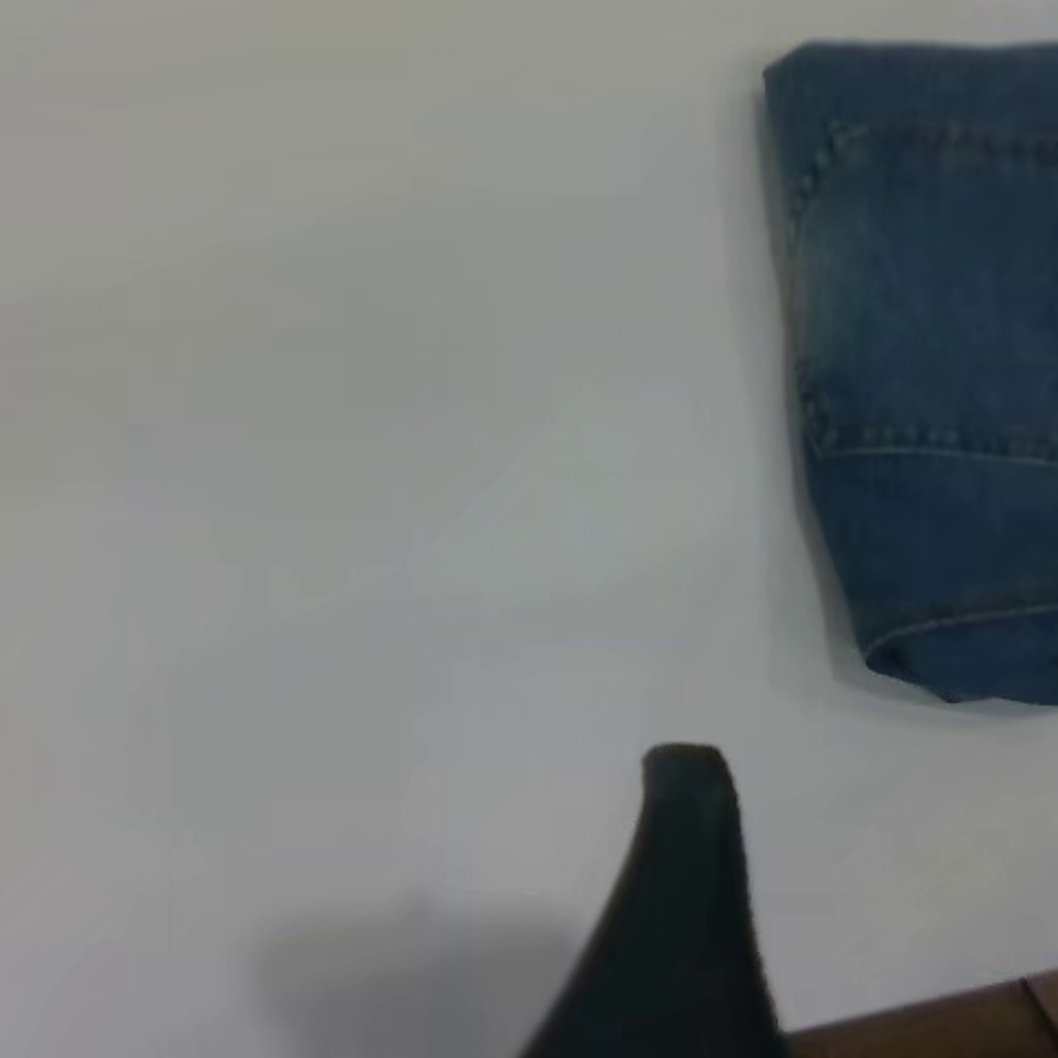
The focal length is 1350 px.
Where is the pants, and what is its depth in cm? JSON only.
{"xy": [1037, 355], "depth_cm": 47.8}
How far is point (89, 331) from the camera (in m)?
0.475
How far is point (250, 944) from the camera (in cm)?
43.4
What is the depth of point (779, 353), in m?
0.499
